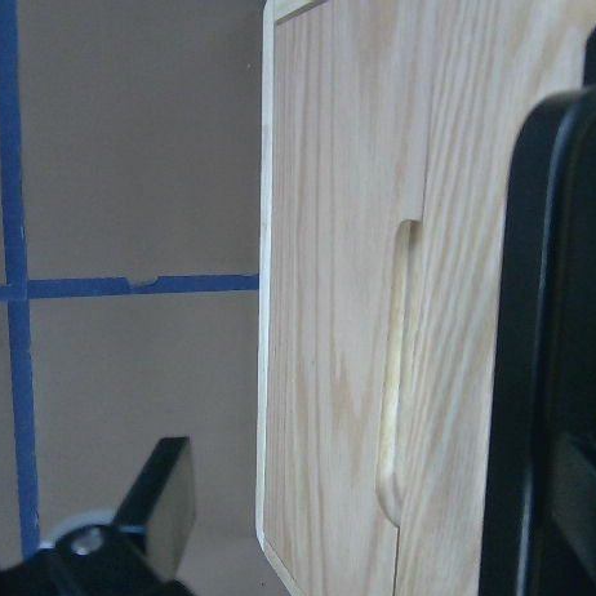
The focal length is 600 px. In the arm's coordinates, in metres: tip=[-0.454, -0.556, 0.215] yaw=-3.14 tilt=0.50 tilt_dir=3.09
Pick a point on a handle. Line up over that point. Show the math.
Handle: pixel (539, 323)
Where the gripper would land: (176, 302)
Gap right in the picture ≈ 0.023 m
Gap up in the picture ≈ 0.040 m (measured parallel to the ground, though from here the point appears below the landing spot)
Picture right, in the arm's axes = (cos(yaw), sin(yaw)) = (cos(-3.14), sin(-3.14)) = (-1.000, -0.002)
Picture up, in the arm's axes = (-sin(yaw), cos(yaw)) = (0.002, -1.000)
Move = gap right × picture right + gap up × picture up = 0.023 × (-1.000, -0.002) + 0.040 × (0.002, -1.000) = (-0.023, -0.040) m
Target = tip + move = (-0.454, -0.556) + (-0.023, -0.040) = (-0.477, -0.596) m
Distance to move = √((-0.023)² + (-0.040)²) = 0.046 m
Lined up before moving (within 0.02 m)? 0.046 ≥ 0.02, so no
